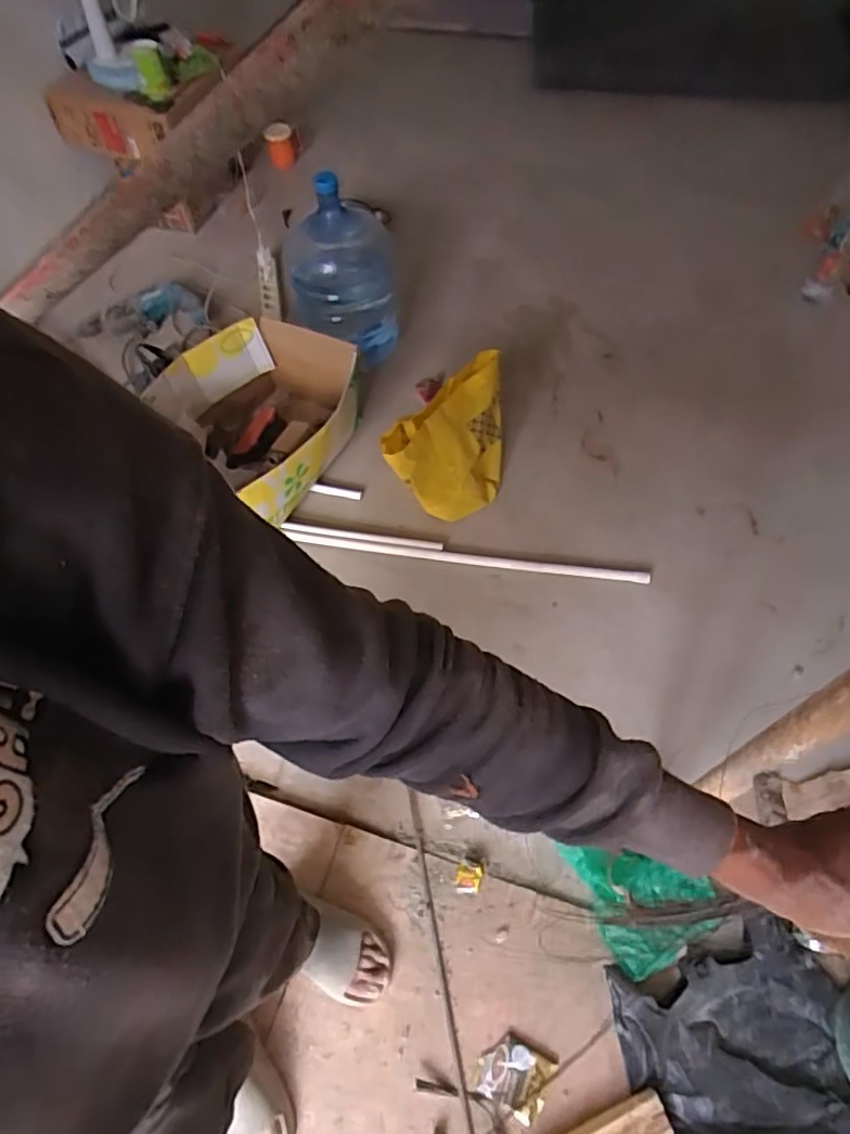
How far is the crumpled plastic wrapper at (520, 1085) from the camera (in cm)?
99.8
